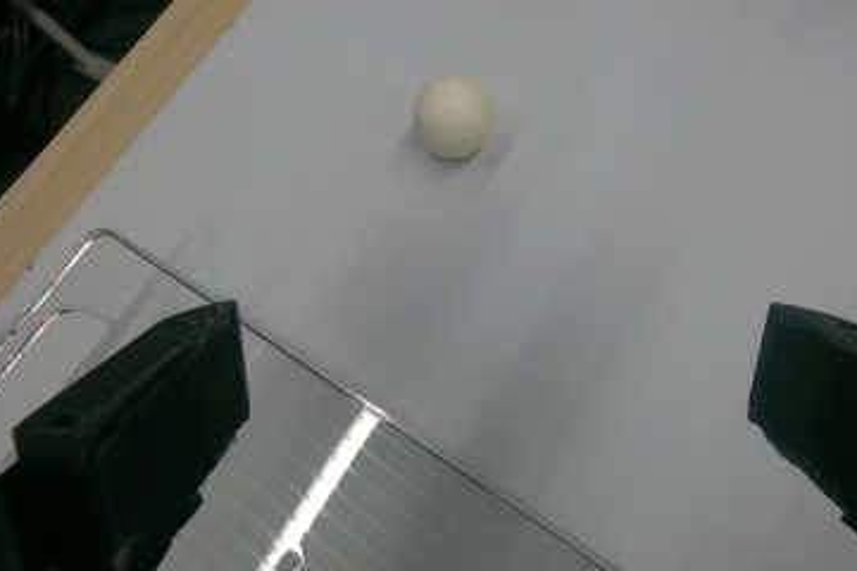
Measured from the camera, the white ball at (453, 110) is 247 mm away.
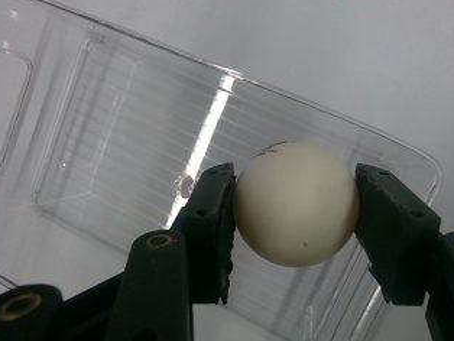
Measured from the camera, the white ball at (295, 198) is 80 mm away.
